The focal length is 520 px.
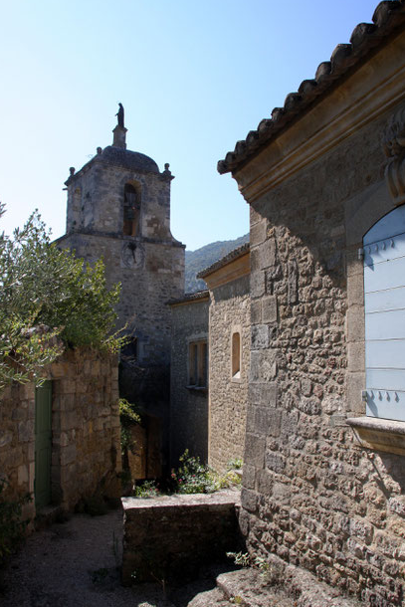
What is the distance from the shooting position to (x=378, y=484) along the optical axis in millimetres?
3269

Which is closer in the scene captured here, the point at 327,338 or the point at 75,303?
the point at 327,338

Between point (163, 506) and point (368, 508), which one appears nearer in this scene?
point (368, 508)

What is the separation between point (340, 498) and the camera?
362 cm

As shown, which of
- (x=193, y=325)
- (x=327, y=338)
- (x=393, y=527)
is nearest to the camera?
(x=393, y=527)

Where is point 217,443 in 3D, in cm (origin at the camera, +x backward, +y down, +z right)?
(-1109, 300, 32)

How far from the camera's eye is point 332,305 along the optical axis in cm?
383

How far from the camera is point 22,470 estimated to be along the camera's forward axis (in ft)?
19.1

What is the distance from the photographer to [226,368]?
10671 millimetres

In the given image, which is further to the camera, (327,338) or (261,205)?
(261,205)

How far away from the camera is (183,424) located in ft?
51.6

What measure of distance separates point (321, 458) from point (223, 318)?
7015mm

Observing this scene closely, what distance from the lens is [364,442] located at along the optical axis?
3376 mm

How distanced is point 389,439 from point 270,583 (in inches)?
75.9

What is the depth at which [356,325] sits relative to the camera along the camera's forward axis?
3551mm

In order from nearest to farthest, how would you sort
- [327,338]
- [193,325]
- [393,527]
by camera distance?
[393,527] → [327,338] → [193,325]

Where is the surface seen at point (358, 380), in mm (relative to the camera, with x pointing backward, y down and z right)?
(-3505, 524, 1061)

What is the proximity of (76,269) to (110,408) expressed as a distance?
2.44 m

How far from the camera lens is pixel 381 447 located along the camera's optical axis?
3.21 metres

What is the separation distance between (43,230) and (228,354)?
4.92 m

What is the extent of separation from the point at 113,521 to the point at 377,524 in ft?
15.3

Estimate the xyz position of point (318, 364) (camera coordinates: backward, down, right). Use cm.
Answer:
(-396, 47, 89)

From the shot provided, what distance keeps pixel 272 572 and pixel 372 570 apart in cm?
125
